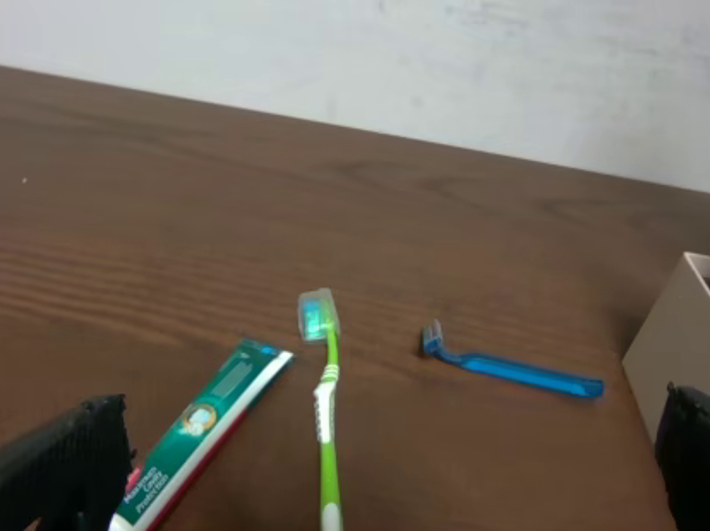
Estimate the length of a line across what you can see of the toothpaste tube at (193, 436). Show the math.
Physical span ≈ 2.3 cm
Opposite edges: (175, 421), (213, 452)
Span in the image = √((213 − 175)² + (452 − 421)²) = 49 px
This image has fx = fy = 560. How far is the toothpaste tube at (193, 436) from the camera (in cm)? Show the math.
Distance = focal length × physical span / span in the image = 560 × 2.3 / 49 = 26.3 cm
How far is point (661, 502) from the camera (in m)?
0.283
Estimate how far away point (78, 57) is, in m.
0.585
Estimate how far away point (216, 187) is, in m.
0.462
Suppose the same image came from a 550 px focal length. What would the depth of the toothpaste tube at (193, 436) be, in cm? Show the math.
Distance = focal length × physical span / span in the image = 550 × 2.3 / 49 = 25.8 cm
